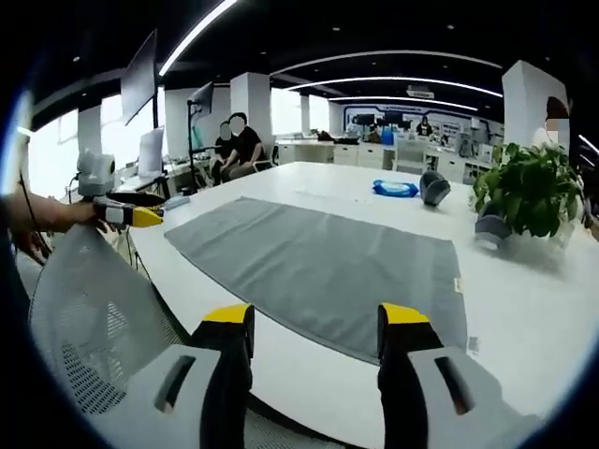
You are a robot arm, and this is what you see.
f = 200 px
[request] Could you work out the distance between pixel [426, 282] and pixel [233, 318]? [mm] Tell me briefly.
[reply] Approximately 322mm.
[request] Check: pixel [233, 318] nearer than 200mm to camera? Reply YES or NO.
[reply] YES
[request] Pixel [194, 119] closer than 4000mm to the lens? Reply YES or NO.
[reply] YES
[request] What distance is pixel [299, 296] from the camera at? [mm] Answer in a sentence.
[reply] It's roughly 288mm from the lens.
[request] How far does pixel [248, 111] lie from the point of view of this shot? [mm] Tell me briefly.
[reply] Maybe 3909mm.
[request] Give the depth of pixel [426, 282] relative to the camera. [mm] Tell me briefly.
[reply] 289mm, roughly.
